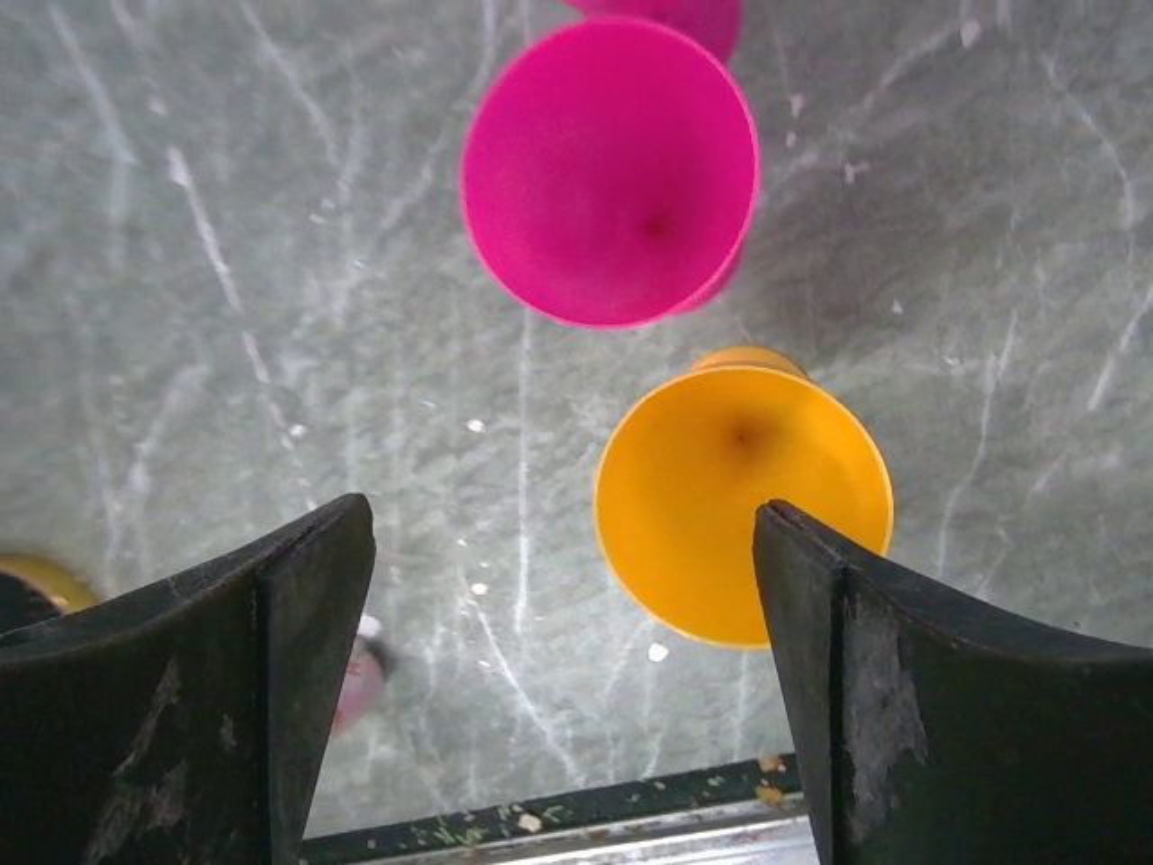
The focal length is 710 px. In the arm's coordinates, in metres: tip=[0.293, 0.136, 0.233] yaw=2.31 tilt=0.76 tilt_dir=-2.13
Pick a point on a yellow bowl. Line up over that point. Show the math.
Yellow bowl: pixel (678, 505)
Going straight down, the gripper lands at: (633, 451)
Offset right in the image: about 0.010 m
Offset up in the image: about -0.023 m
Image right, in the arm's axes = (cos(yaw), sin(yaw)) = (cos(2.31), sin(2.31)) = (-0.674, 0.739)
Image up, in the arm's axes = (-sin(yaw), cos(yaw)) = (-0.739, -0.674)
Move = offset right * image right + offset up * image up = 0.010 * (-0.674, 0.739) + (-0.023) * (-0.739, -0.674) = (0.010, 0.023) m
New position = tip + move = (0.293, 0.136) + (0.010, 0.023) = (0.303, 0.159) m
Length of the move = sqrt(0.010^2 + 0.023^2) = 0.025 m
Lined up already (within 0.02 m)? 0.025 >= 0.02, so no
